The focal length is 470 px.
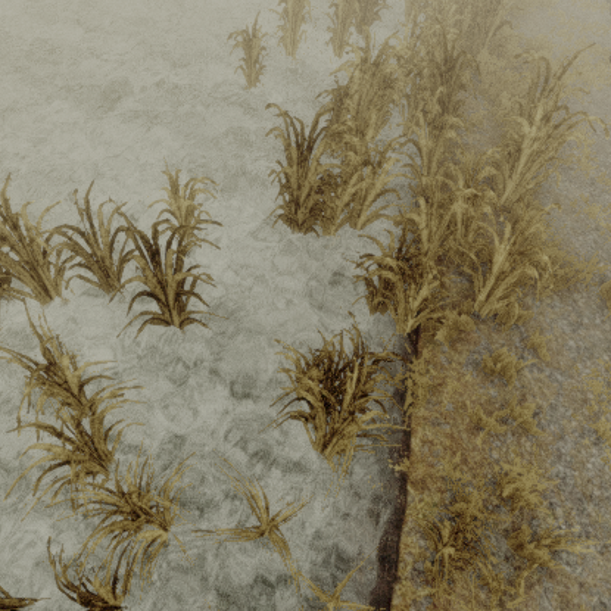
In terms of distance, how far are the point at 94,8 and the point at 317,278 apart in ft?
23.8

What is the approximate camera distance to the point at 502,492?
4.55 m

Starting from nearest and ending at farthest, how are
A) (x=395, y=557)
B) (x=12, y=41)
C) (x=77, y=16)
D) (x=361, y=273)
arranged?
(x=395, y=557), (x=361, y=273), (x=12, y=41), (x=77, y=16)

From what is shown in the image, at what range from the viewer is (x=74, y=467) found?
11.1 ft

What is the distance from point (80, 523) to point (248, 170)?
4671mm

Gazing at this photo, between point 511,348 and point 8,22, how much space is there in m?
9.74

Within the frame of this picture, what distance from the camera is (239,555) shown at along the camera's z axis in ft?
14.7

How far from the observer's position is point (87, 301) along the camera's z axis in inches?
217

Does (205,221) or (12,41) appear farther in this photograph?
(12,41)

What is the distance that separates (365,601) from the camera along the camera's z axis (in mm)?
4340

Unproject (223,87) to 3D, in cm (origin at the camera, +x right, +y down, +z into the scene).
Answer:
(-141, -375, 769)

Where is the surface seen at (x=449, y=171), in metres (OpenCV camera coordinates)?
(2.15, -2.01, 6.74)

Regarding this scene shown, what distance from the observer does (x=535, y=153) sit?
5.69m

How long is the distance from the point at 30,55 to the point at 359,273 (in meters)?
6.70

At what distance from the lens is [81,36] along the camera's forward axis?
7985mm

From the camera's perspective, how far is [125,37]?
8.11 metres

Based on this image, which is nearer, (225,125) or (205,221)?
(205,221)

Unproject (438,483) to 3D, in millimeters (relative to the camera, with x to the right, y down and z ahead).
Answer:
(1264, 1650, 4689)

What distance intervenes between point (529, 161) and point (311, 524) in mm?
4790

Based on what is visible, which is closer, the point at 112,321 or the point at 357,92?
the point at 112,321

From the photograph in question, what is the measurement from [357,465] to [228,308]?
2.22m

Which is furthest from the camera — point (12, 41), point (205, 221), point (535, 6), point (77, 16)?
point (535, 6)

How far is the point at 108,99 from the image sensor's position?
7.23 metres
